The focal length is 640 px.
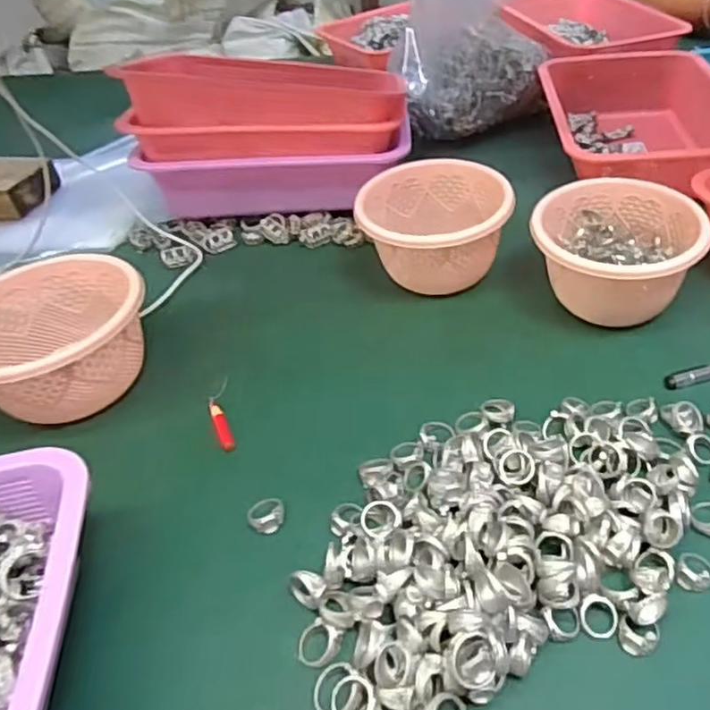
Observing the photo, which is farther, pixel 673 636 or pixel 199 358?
pixel 199 358

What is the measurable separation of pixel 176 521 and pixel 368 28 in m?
0.91

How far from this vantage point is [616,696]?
1.141 feet

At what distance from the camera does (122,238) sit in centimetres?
78.0

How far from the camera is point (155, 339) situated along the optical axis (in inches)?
25.34

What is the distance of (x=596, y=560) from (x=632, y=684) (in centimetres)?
6.5

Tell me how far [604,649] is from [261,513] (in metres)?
0.24

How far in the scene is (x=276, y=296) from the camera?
2.180ft

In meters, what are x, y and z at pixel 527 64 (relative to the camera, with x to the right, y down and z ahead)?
(0.243, -0.412, 0.843)

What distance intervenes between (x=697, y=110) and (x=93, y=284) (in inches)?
28.82

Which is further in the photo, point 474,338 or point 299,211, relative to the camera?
point 299,211

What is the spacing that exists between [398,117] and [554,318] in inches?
11.36

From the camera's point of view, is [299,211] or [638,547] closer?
[638,547]

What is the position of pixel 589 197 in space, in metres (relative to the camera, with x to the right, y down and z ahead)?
(0.230, -0.155, 0.587)

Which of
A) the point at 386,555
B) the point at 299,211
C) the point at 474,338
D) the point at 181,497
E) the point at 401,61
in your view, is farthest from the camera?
the point at 401,61

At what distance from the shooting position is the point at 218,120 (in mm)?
731

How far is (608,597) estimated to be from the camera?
376 millimetres

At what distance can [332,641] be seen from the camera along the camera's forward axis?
1.291 ft

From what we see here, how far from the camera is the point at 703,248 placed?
18.98 inches

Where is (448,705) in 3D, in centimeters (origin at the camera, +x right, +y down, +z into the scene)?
(5.3, 18.4, 35.9)

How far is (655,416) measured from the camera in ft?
1.54

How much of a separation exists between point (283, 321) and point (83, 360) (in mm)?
173

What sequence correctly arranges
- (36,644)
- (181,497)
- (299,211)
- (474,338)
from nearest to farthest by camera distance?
(36,644), (181,497), (474,338), (299,211)
